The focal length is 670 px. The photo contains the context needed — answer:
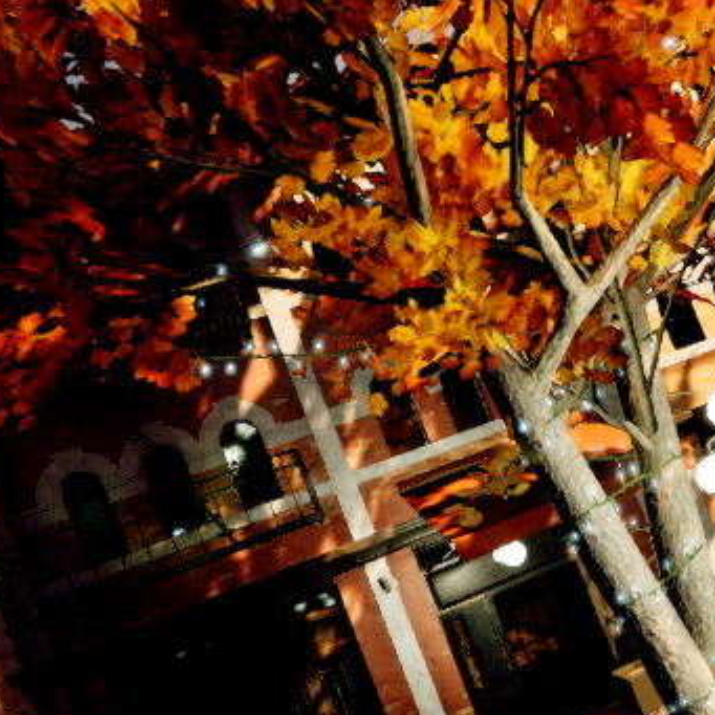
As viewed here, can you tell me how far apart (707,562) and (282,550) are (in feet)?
17.9

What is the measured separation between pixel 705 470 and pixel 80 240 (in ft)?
11.2

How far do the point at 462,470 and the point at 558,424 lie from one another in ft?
15.8

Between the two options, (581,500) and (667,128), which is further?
(581,500)

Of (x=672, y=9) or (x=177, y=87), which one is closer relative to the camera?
(x=177, y=87)

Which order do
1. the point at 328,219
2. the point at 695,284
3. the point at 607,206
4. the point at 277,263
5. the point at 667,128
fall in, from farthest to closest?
the point at 695,284
the point at 277,263
the point at 607,206
the point at 328,219
the point at 667,128

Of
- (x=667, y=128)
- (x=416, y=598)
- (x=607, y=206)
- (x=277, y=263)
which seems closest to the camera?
(x=667, y=128)

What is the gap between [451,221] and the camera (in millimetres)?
3790

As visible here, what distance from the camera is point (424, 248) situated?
12.5ft

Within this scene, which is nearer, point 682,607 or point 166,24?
point 166,24

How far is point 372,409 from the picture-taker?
3.99 m

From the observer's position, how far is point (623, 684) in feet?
25.1

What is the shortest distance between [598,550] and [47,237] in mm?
3376

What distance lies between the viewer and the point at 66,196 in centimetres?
261

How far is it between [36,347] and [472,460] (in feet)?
18.7

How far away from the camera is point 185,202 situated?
19.0 feet

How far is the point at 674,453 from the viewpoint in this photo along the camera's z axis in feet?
14.9

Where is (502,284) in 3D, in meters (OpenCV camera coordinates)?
(2.13, -1.00, 9.80)

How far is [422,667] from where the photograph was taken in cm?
794

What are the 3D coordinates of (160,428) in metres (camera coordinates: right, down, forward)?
(-2.41, 0.96, 8.73)

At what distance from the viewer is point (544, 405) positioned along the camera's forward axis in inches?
166

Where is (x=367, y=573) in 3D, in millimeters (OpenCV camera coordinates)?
(146, 2765, 8245)

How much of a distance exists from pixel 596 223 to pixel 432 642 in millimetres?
6143
